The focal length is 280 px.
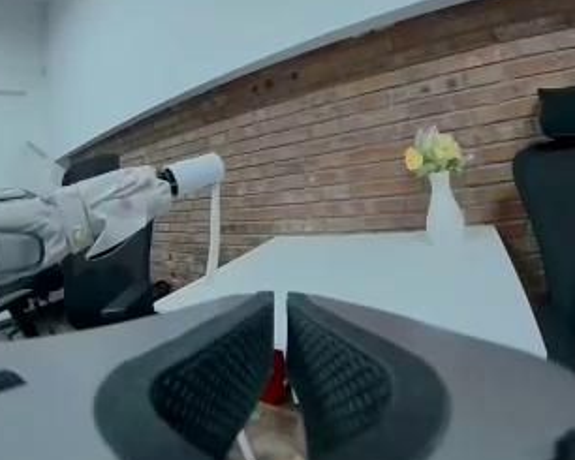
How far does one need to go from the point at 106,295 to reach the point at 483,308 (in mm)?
1280

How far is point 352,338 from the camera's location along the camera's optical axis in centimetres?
8.6

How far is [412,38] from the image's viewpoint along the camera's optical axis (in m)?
0.73

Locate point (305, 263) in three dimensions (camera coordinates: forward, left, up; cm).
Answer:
(86.6, -5.3, -10.2)

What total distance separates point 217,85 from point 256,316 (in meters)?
1.22

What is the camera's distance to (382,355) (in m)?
0.08

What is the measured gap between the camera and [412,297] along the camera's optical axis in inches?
22.20

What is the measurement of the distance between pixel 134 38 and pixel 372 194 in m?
1.48

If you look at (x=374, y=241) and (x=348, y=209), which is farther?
(x=348, y=209)

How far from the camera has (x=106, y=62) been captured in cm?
139.8

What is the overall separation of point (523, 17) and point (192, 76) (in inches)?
49.17

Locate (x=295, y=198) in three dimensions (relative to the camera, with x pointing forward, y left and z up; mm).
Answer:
(1130, -34, 125)

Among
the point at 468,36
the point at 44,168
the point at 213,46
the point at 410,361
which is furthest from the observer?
the point at 44,168

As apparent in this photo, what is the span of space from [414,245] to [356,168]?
33.1 centimetres

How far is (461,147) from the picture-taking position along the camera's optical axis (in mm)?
780

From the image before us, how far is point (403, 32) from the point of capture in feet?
2.43

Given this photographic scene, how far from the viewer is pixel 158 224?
1.69 metres

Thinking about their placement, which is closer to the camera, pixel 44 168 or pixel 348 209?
pixel 348 209

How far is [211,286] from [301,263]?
0.884 feet

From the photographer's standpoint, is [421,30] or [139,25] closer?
[421,30]

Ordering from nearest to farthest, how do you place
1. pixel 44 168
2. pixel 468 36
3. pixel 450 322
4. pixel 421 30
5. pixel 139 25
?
pixel 450 322, pixel 468 36, pixel 421 30, pixel 139 25, pixel 44 168

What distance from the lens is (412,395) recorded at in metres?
0.06

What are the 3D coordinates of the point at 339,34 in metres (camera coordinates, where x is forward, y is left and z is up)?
(0.760, -0.174, 0.615)
